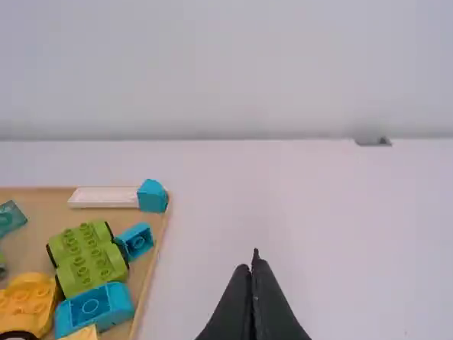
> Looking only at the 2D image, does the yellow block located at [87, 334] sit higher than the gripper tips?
No.
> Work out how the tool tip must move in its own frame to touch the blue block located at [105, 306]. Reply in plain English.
The TCP reaches the blue block located at [105, 306] after a tool-frame translation of 12.8 cm to the left, 14.8 cm down and 11.0 cm forward.
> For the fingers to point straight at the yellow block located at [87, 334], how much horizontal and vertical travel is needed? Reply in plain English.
Getting the TCP in line with the yellow block located at [87, 334] takes 13.2 cm to the left and 15.1 cm down.
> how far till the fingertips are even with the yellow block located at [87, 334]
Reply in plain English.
The fingertips would draw even with the yellow block located at [87, 334] after a forward move of 8.5 cm.
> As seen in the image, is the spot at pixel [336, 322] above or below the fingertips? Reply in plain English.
In the image, the spot at pixel [336, 322] is below the fingertips.
